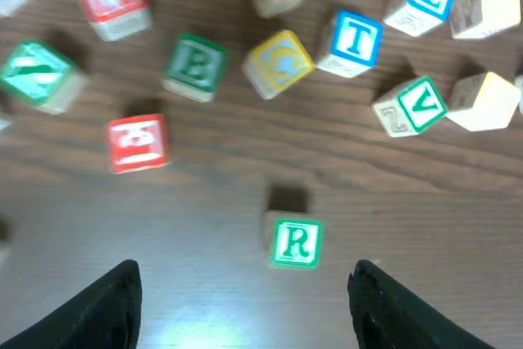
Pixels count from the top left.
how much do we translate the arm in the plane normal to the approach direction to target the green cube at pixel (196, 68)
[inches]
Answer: Left: 1.1 in and up: 1.2 in
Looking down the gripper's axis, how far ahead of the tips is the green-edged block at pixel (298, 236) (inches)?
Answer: About 3.9 in
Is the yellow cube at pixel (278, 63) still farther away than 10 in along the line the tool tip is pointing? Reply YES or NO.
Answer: NO
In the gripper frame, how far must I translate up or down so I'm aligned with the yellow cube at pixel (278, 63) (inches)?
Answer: Up: 1.3 in
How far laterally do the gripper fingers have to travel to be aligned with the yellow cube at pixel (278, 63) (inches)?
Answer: Right: 0.9 in
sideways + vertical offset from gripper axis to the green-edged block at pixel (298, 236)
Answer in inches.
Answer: Right: 1.4 in and down: 2.5 in
